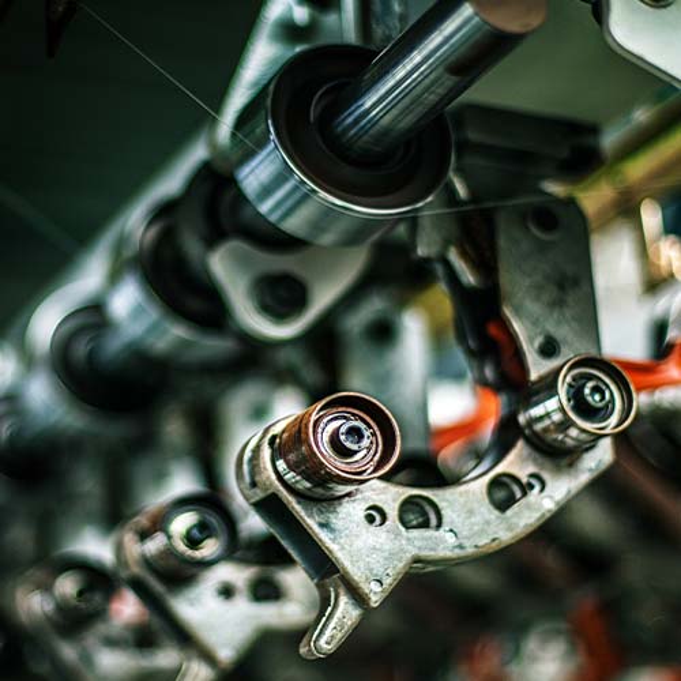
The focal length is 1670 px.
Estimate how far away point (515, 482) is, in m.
0.515
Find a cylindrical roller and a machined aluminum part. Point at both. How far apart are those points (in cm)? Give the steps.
Cylindrical roller: pixel (338, 446), depth ≈ 46.5 cm
Machined aluminum part: pixel (476, 499), depth ≈ 50.6 cm
Gap across the image ≈ 4.6 cm
Depth gap = 50.6 - 46.5 = 4.1 cm
Straight-line distance = √(gap across the image² + depth gap²) = √(4.6² + 4.1²) = 6.2 cm
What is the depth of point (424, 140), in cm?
50.9
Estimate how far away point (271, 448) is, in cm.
48.7
